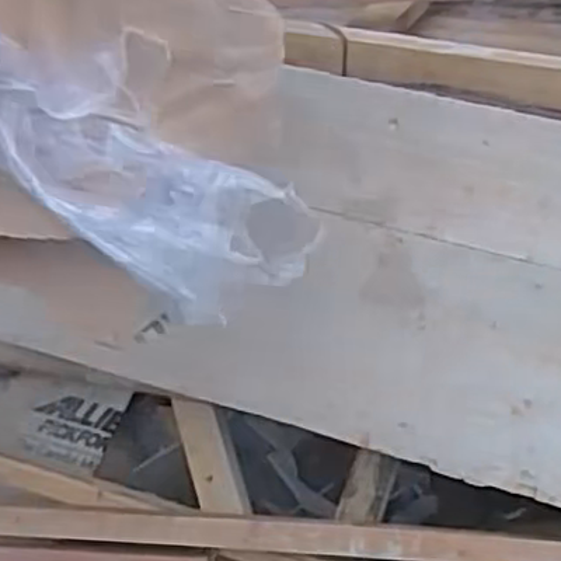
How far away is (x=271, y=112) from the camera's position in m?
0.695

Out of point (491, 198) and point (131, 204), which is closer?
point (131, 204)

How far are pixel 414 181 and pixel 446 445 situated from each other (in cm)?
30.1

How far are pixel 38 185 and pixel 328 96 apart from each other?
407 millimetres

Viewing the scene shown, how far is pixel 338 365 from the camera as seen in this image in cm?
100.4

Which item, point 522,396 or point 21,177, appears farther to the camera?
point 522,396

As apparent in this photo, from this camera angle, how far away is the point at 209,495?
1.232 m

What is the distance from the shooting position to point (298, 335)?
1016mm

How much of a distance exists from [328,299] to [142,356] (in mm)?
241

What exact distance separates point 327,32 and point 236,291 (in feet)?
1.673

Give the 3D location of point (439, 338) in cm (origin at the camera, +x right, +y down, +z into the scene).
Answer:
(17.9, 6.5, 97.2)

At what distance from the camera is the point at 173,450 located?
1416 millimetres

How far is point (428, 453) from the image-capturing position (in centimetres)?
100.0

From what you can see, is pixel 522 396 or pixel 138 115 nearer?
pixel 138 115

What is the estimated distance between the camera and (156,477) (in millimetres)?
1404

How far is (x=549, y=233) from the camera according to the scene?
3.062 ft

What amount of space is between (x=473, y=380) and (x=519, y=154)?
9.94 inches

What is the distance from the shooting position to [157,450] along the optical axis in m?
1.454

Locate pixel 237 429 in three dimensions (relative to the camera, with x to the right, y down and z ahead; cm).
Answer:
(-7.0, 25.8, 153.6)

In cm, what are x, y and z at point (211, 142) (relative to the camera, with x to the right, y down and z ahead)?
(-5.4, -11.1, 72.5)

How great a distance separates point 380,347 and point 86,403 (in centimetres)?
60.0
